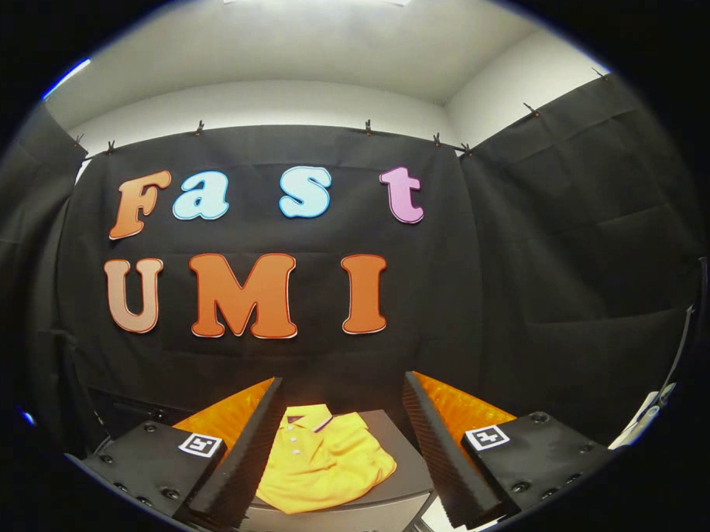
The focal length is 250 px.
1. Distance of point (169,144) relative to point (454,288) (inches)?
The distance separating point (454,288) and point (169,144) is roughly 62.2 in.
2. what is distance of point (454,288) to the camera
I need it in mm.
Along the camera's viewing axis, point (454,288) is 1010 mm out.
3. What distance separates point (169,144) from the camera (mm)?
Seen from the camera, point (169,144) lies at a depth of 880 mm.
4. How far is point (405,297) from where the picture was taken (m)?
The estimated depth of point (405,297) from the camera is 0.947 m.
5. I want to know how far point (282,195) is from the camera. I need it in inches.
Seen from the camera, point (282,195) lies at a depth of 36.9 in.
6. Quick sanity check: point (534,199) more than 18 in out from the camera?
yes
